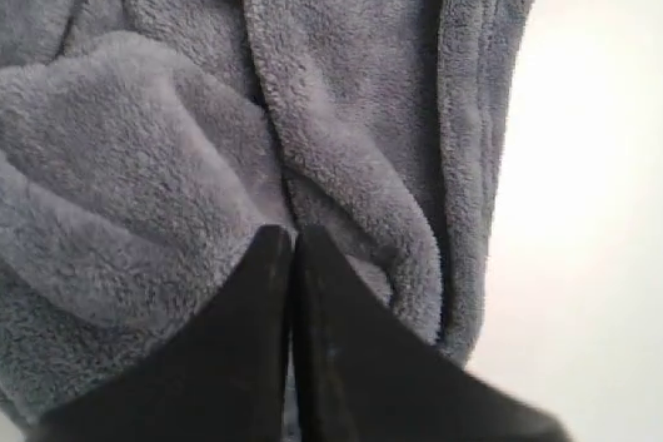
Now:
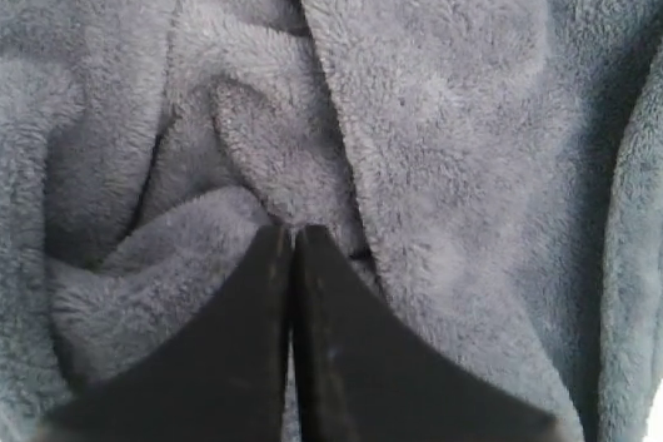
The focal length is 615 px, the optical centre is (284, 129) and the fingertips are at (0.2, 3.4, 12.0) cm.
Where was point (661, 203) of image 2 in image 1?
[473, 55]
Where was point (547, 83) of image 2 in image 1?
out of view
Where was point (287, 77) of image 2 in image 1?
out of view
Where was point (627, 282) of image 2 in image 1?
[455, 114]
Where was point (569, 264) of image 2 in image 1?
[415, 125]
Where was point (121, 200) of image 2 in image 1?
[42, 42]
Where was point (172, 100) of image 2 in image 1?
out of view
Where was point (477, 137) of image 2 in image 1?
out of view
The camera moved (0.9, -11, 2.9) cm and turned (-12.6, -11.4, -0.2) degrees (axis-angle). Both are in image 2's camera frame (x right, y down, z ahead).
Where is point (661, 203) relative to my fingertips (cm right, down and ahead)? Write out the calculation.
Same point in image 1: (473, 55)
Lens distortion: small
With the camera's turn undone = (473, 55) rotated by (12.6, 11.4, 0.2) degrees = (634, -101)
Disparity in y = -101 − 203 = -304 px
Pixels from centre = -101 − 129 = -230 px
Depth = (focal length × move down − pixels from centre × move ahead) ÷ disparity = (615 × (-11) − (-230) × 2.9) ÷ (-304) = (-6765 − (-667)) ÷ (-304) = -6098 ÷ (-304) = 20.1 cm
Right of the camera ≈ 12.2 cm
Down from the camera ≈ 2.4 cm
Offset = (right, down, depth) − fingertips = (12.2, 2.4, 20.1) − (0.2, 3.4, 12.0) = (12.0, -1.0, 8.1) cm
Is that point where the fingertips would close? no
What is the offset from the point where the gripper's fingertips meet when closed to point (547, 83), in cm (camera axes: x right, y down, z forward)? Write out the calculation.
Same point in image 1: out of view, so can't triangulate
Depth by eye ≈ 20.3 cm
Right of the camera = (x − centre x) × depth ÷ focal length = (547 − 284) × 20.3 ÷ 615 = 8.7 cm
Down from the camera = (y − centre y) × depth ÷ focal length = (83 − 129) × 20.3 ÷ 615 = -1.5 cm
Offset = (right, down, depth) − fingertips = (8.7, -1.5, 20.3) − (0.2, 3.4, 12.0) = (8.5, -4.9, 8.3) cm
Is that point where the fingertips would close? no
